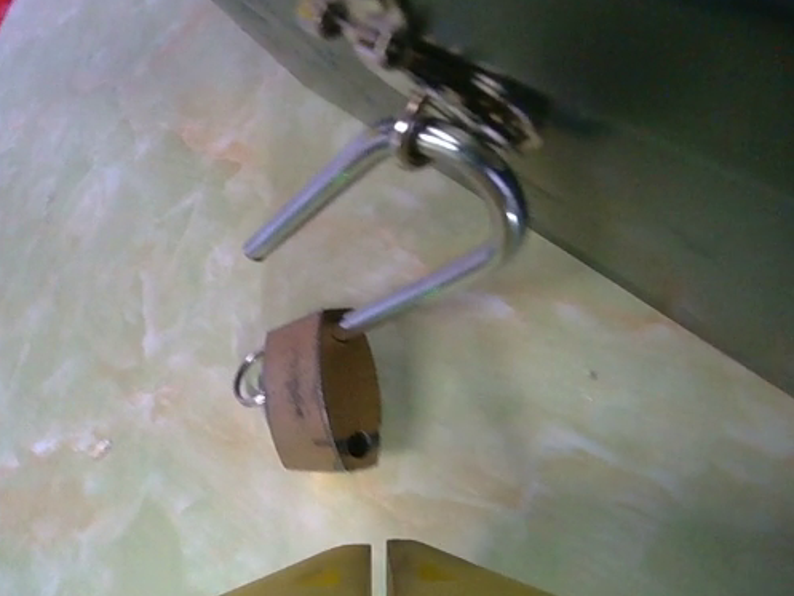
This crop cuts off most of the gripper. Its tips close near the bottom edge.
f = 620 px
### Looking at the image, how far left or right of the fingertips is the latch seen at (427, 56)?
Right: 0.005 m

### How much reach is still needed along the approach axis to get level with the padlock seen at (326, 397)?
0.025 m

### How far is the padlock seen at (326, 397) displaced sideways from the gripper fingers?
Left: 0.009 m

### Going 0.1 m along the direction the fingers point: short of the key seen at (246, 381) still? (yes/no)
No

